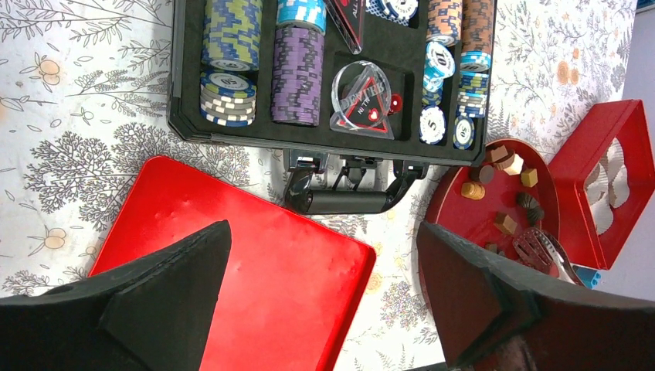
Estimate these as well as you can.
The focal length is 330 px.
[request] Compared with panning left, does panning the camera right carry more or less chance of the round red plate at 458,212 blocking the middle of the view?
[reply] more
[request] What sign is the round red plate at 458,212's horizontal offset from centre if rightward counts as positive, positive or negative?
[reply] positive
